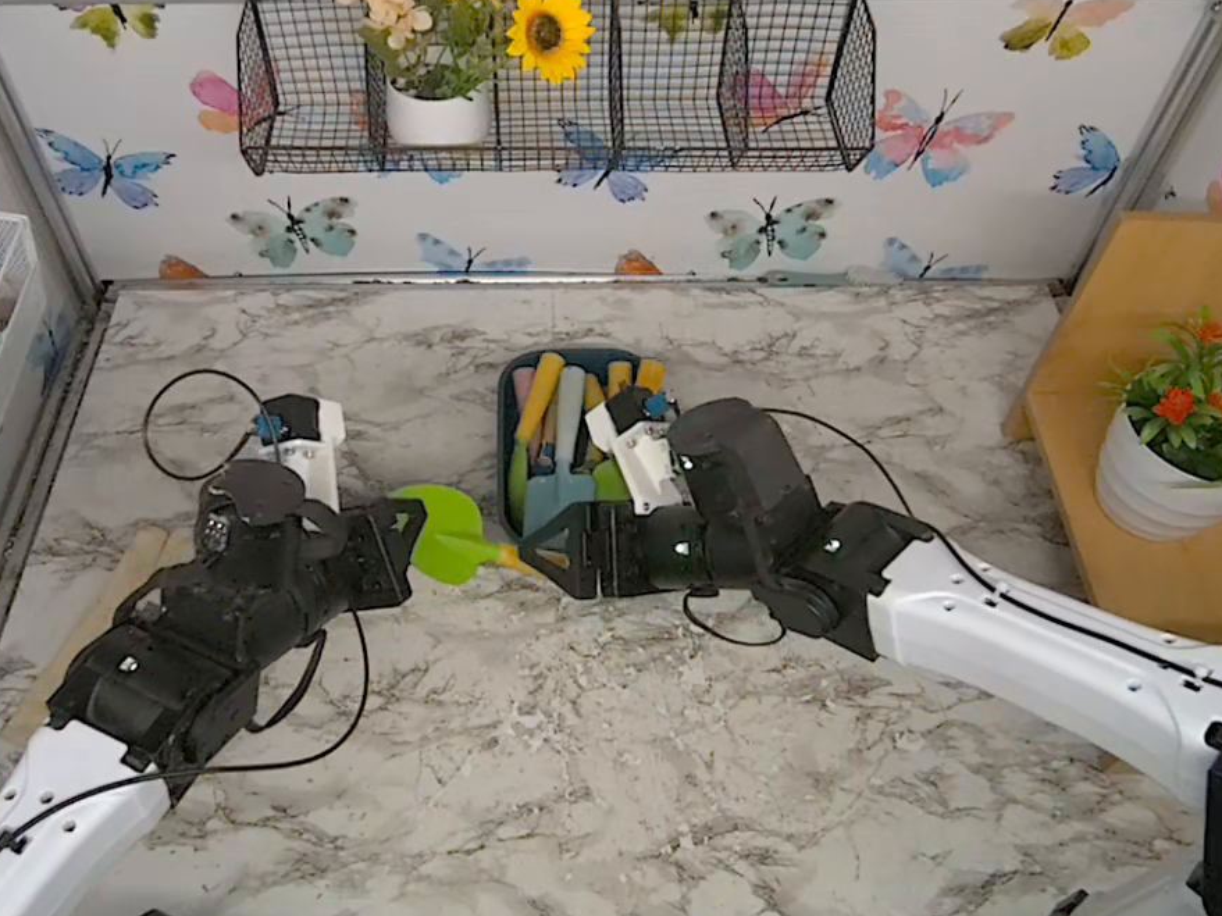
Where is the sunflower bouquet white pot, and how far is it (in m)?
(442, 22), 0.880 m
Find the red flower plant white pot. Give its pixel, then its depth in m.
(1190, 438), 0.832 m
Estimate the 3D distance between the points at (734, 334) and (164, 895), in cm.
78.6
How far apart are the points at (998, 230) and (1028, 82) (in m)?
0.18
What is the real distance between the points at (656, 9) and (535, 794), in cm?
69.9
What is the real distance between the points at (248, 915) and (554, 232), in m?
0.76
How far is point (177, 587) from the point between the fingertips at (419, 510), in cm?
22.8
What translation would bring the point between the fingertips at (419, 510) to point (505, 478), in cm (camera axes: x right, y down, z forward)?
5.6, -0.3, 23.0
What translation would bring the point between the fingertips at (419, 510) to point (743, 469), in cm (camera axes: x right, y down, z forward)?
20.8, -4.1, -14.1
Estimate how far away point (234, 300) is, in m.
1.23
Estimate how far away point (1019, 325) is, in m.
1.20
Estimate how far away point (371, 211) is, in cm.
120.4
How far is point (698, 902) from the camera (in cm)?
81.4
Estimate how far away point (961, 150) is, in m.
1.13
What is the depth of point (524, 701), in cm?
91.7
